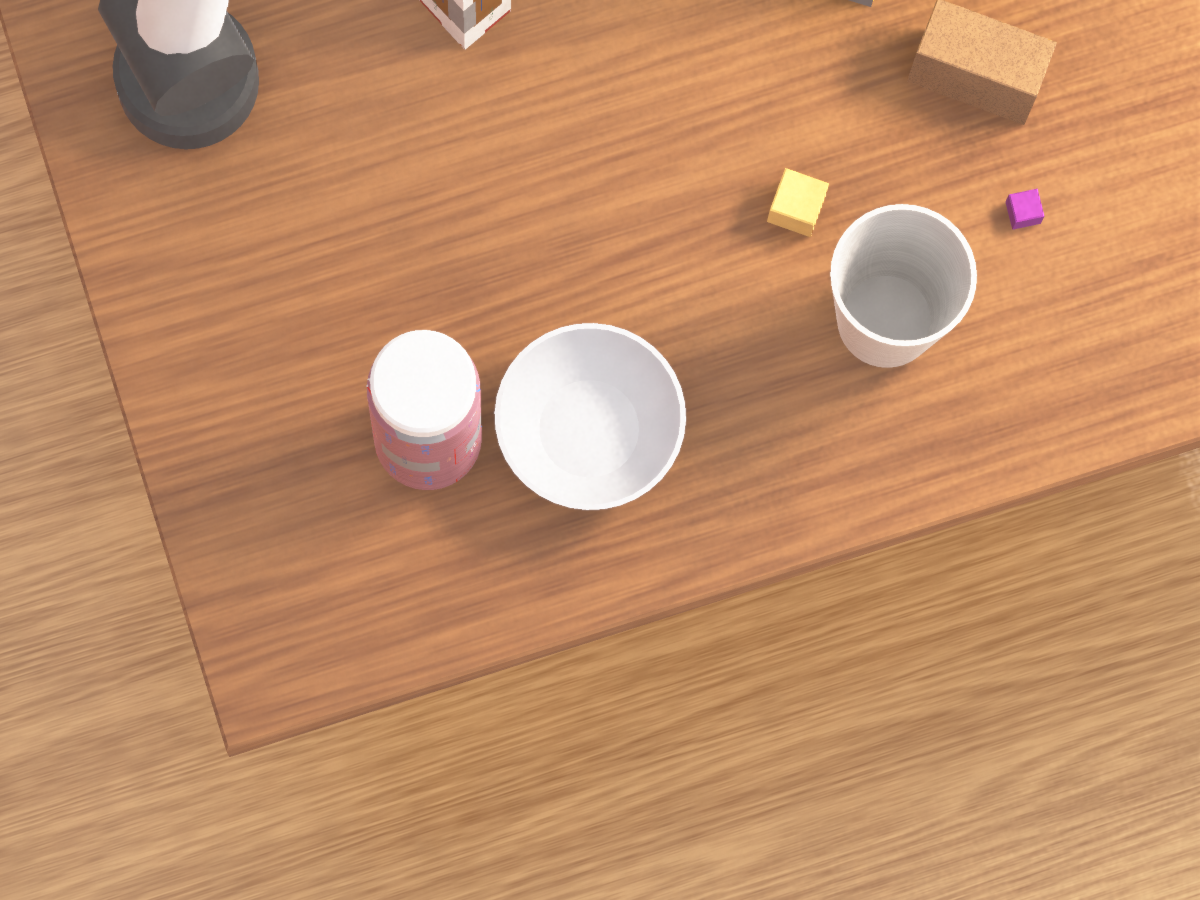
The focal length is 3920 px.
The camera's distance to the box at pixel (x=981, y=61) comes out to 2.25 m.
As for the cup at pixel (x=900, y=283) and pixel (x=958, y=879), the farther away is pixel (x=958, y=879).
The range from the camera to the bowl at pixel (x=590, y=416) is 2.26 m.
